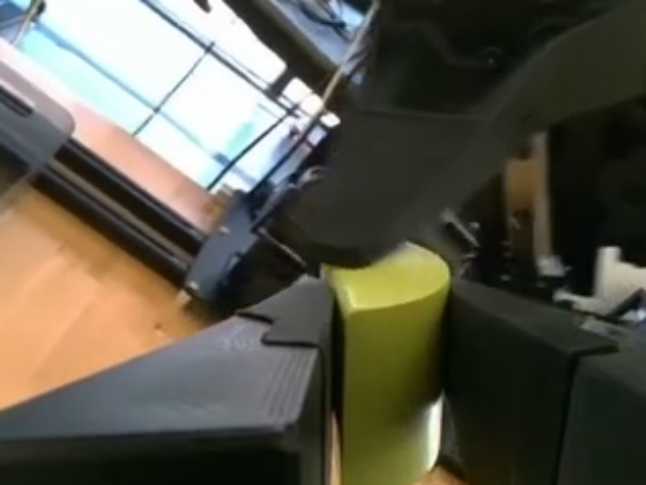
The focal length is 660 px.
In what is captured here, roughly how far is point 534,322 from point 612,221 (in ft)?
0.38

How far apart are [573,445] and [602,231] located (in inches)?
5.14

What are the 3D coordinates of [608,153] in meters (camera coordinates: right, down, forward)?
(0.076, -0.024, 0.173)

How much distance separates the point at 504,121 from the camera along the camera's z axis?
131 mm

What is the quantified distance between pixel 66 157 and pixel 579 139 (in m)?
0.54

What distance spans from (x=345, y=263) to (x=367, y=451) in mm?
30

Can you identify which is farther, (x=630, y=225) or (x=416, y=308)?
(x=630, y=225)

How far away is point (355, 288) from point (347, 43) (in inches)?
38.20

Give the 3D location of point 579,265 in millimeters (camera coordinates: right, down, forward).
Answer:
(73, 7, 188)

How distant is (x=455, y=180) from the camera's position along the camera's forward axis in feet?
0.41

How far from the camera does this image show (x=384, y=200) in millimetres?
120

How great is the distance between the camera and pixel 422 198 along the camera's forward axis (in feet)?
0.39

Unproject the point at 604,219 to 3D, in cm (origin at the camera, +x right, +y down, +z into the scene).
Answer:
(7.7, -0.7, 18.0)

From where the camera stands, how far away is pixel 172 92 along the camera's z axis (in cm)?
266.5

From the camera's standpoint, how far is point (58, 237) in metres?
0.56

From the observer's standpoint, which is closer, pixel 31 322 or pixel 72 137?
pixel 31 322

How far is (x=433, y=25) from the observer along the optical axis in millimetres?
156

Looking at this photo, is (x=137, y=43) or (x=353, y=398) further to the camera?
(x=137, y=43)

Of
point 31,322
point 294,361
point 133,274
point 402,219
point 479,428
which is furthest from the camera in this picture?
point 133,274

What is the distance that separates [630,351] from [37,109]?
58.9cm

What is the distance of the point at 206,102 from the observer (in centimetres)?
275.7

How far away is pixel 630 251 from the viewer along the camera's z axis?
0.604 ft

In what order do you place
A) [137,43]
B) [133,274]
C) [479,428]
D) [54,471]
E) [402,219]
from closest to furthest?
1. [54,471]
2. [479,428]
3. [402,219]
4. [133,274]
5. [137,43]
